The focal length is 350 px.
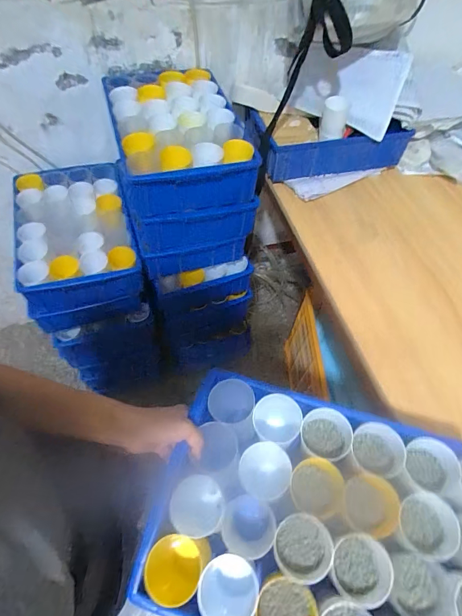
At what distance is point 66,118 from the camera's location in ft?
2.826

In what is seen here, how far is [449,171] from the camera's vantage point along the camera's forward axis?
983 millimetres

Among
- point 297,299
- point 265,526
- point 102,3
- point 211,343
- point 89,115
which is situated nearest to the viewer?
point 265,526

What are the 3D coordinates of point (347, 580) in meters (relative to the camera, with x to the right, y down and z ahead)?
(0.132, 0.309, 0.395)

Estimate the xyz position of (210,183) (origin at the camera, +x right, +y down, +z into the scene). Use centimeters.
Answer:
(-3.9, -24.3, 68.2)

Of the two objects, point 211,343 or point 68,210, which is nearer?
point 68,210

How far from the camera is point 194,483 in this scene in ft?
1.675

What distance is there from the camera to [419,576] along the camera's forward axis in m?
0.399

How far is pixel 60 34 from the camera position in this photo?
71.8 centimetres

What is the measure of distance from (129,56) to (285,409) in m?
0.827

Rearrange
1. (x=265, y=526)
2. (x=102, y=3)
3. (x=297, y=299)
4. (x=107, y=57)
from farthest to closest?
(x=297, y=299)
(x=107, y=57)
(x=102, y=3)
(x=265, y=526)

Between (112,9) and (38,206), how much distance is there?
45.9cm

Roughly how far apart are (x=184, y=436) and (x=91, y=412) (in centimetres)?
11.4

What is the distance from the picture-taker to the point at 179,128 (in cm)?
68.3

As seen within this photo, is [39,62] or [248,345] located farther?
[248,345]

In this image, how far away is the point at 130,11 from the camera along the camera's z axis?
724 millimetres

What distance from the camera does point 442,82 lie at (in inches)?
34.28

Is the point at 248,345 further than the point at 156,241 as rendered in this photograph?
Yes

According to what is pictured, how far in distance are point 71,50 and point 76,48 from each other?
0.011m

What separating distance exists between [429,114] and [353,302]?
1.870 feet

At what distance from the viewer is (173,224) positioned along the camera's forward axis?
75.7 cm

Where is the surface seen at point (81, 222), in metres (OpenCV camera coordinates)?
(-0.367, -0.208, 0.854)

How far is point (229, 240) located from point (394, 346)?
0.464 meters
